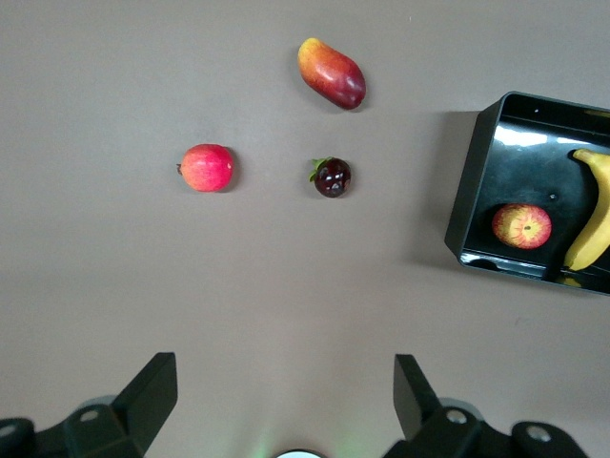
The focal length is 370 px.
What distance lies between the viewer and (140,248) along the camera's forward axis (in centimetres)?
65.4

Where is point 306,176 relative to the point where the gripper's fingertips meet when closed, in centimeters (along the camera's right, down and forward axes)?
(0.8, -15.6, 44.8)

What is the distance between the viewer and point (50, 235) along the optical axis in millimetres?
660

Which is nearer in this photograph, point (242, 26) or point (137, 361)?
point (242, 26)

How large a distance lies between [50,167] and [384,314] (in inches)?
25.06

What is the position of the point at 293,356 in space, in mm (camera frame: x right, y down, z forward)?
(-27, 225, 674)

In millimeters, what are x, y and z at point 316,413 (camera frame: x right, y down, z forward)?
(17, 340, 693)

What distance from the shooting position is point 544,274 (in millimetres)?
616

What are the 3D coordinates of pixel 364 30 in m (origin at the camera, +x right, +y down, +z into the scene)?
(0.087, -0.313, 0.567)

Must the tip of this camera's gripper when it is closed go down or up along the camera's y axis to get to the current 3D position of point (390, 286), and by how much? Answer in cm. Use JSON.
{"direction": "down", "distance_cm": 3.0}

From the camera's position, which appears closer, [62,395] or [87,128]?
[87,128]

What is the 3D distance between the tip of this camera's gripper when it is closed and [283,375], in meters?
0.557

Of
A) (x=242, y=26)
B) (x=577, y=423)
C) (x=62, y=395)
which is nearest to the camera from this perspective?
(x=242, y=26)

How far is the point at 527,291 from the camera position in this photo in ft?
2.060

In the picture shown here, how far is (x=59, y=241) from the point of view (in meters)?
0.662

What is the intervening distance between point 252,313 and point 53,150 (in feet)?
1.459

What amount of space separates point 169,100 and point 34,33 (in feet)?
0.795

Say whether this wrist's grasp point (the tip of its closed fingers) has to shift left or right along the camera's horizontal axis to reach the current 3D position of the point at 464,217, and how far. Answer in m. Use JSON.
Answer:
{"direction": "right", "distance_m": 0.239}

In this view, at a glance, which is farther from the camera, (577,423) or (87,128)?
(577,423)

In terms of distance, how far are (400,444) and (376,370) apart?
625mm

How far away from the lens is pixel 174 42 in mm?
587

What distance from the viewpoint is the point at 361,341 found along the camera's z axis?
661 mm

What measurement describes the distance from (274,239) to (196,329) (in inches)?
8.88

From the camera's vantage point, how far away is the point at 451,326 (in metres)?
0.646

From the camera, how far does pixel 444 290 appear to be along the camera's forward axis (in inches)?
25.00

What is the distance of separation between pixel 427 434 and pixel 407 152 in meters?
0.549

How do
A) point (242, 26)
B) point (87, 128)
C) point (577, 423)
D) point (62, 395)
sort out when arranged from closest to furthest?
point (242, 26) < point (87, 128) < point (577, 423) < point (62, 395)
